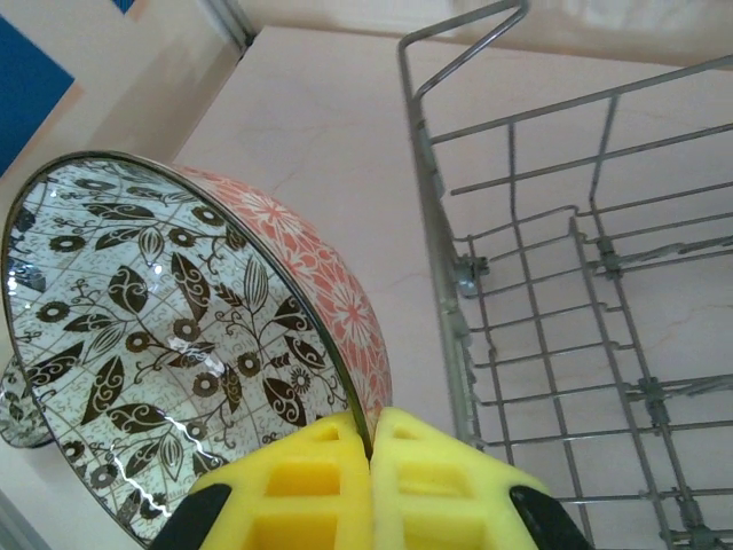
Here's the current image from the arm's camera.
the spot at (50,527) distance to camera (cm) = 46.4
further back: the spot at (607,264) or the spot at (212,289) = spot at (607,264)
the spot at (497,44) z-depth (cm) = 51.9
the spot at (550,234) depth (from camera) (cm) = 39.8
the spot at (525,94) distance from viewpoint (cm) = 47.9
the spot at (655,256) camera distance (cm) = 34.6
